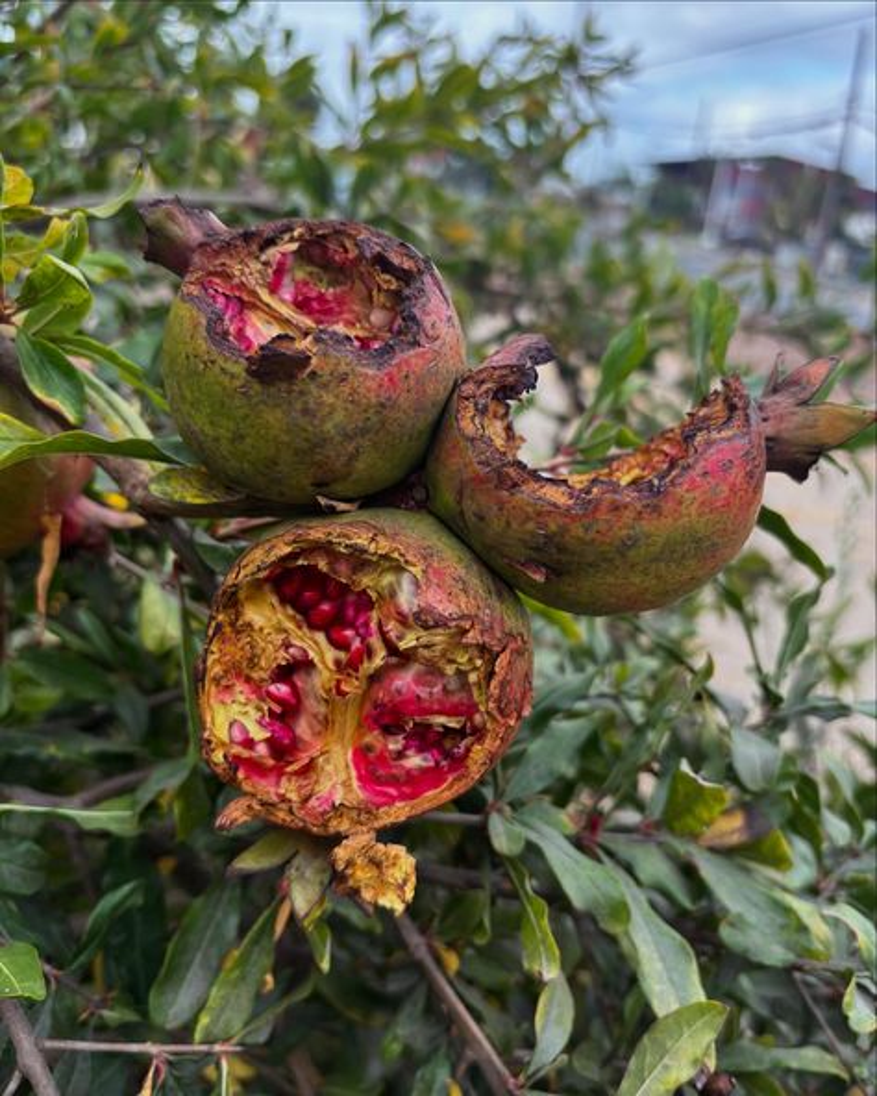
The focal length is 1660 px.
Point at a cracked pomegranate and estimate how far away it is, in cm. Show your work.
Location: (359, 672)
Edges: (211, 765), (504, 584)
Size in pixels = √((504 - 211)² + (765 - 584)²) = 344 px
Actual size ≈ 7.8 cm
Distance from the camera = focal length × actual size / size in pixels = 1660 × 7.8 / 344 = 37.6 cm
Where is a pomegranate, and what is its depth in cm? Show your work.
Location: (629, 495)
Edges: (433, 510), (870, 421)
Size in pixels = √((870 - 433)² + (510 - 421)²) = 446 px
Actual size ≈ 9.8 cm
Distance from the camera = focal length × actual size / size in pixels = 1660 × 9.8 / 446 = 36.5 cm
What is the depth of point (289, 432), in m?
0.359
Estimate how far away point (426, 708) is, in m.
0.377
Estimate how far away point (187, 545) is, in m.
0.419
